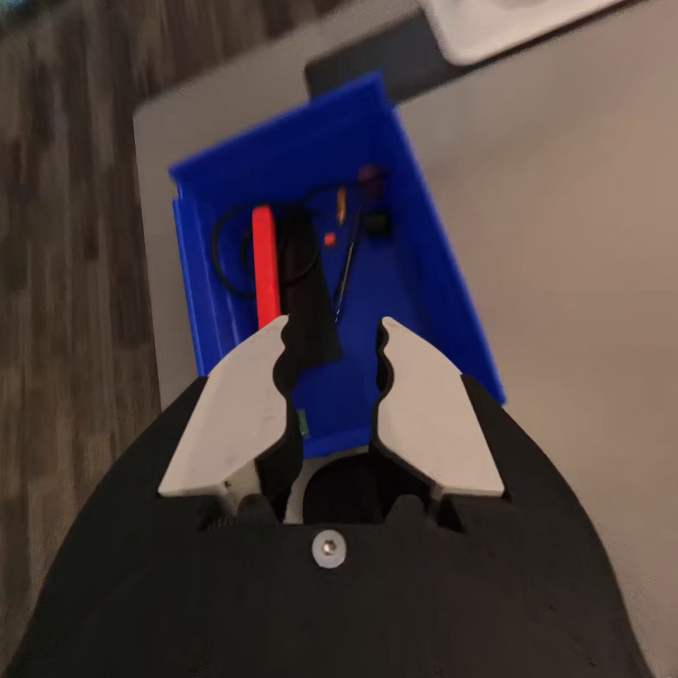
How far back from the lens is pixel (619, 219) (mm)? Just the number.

281

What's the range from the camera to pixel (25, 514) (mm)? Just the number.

1285

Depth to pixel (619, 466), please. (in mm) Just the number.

251

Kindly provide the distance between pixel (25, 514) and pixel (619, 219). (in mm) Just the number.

2091

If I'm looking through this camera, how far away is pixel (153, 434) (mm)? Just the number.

73

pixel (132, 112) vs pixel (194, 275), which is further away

pixel (132, 112)

